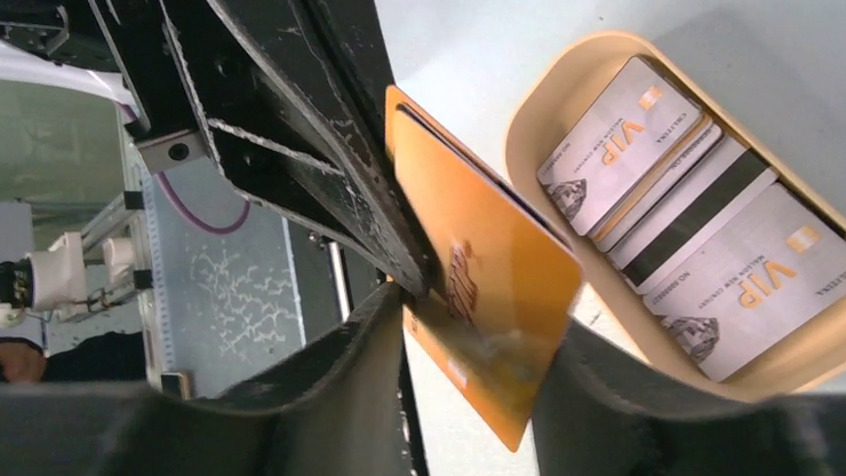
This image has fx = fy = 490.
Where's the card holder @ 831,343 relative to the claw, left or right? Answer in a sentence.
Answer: From the hand's current position, the card holder @ 831,343 is to the right.
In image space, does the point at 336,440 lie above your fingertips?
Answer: No.
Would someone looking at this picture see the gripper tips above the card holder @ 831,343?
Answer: Yes.
